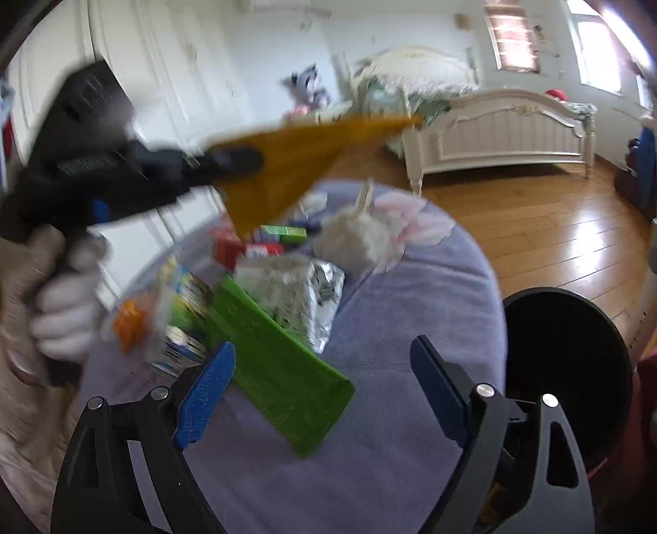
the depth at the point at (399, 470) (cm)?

10.8

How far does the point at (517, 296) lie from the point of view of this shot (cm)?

25.4

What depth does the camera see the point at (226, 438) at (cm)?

15.6

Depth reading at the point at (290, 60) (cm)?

207.4

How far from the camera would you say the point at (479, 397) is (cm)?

6.1

